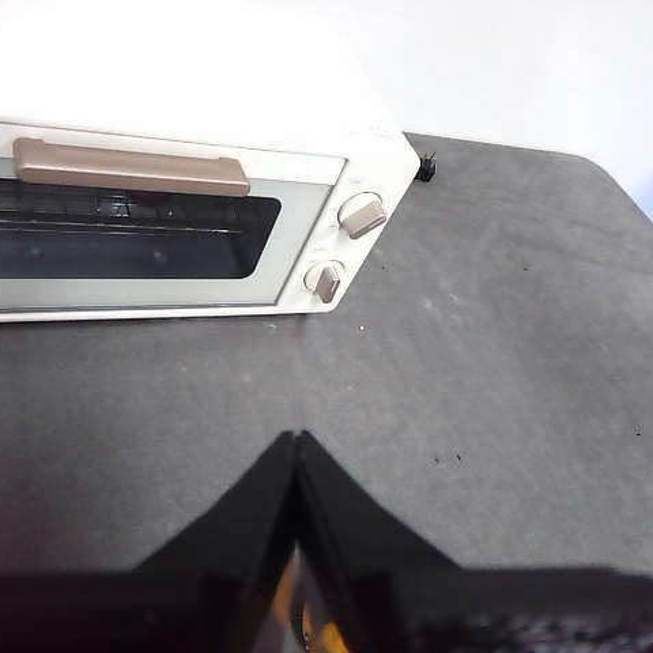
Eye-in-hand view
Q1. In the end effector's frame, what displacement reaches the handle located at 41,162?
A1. Left: 13.6cm, up: 3.8cm and forward: 23.6cm.

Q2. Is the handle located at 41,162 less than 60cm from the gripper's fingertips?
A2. Yes.

